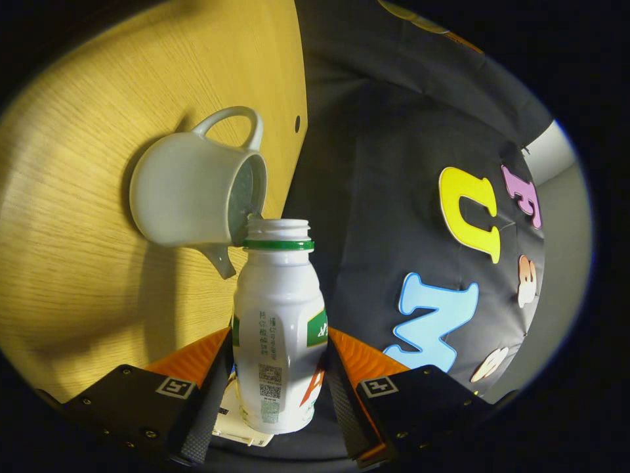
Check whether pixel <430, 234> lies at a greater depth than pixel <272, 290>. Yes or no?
yes

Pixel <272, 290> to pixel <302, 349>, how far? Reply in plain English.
approx 42 mm

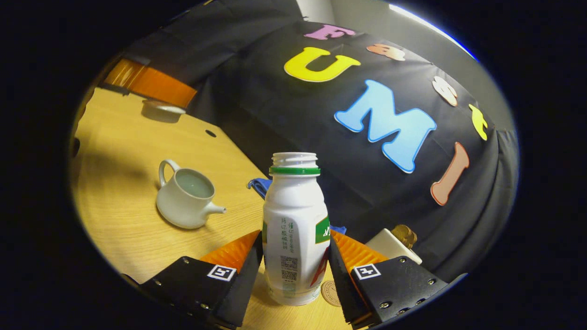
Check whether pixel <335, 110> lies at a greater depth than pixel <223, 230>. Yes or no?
yes

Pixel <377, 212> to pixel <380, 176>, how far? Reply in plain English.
approx 157 mm

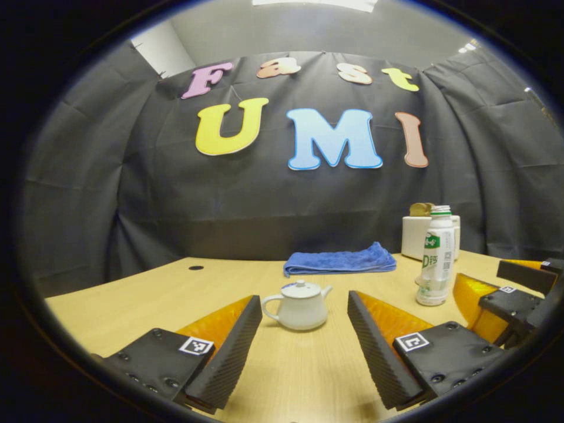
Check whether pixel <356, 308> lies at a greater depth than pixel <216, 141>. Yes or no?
no

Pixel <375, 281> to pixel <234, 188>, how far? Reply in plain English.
approx 597 mm

